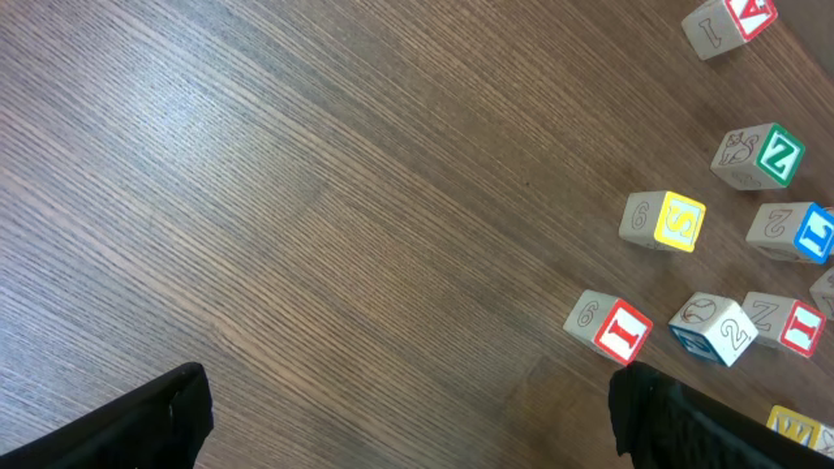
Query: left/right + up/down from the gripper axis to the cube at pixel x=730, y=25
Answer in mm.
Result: right 188 millimeters, then up 75 millimeters
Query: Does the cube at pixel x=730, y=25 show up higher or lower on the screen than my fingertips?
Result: higher
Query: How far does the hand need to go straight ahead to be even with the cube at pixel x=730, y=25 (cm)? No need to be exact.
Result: 21 centimeters
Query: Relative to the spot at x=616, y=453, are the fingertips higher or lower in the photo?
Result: higher
